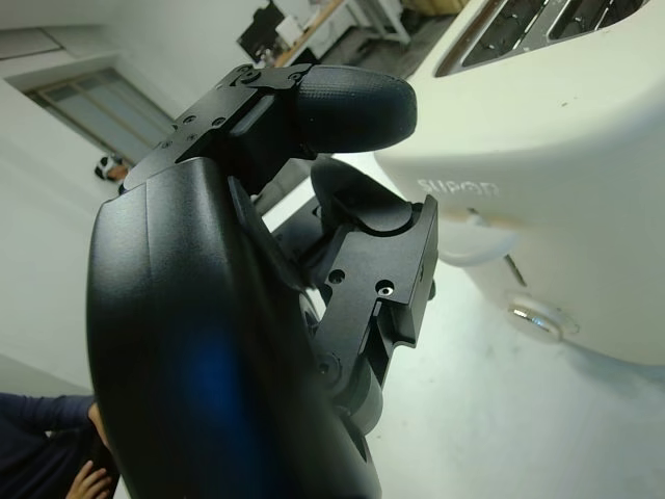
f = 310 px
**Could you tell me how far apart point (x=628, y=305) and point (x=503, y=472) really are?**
roughly 121 mm

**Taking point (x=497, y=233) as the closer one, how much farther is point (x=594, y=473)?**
My estimate is 27 mm.

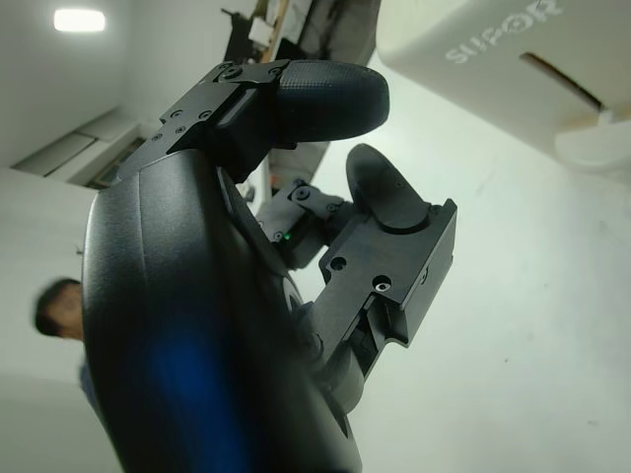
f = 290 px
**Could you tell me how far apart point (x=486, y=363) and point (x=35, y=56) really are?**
roughly 3393 mm

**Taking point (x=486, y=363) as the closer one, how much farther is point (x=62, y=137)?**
My estimate is 2588 mm.

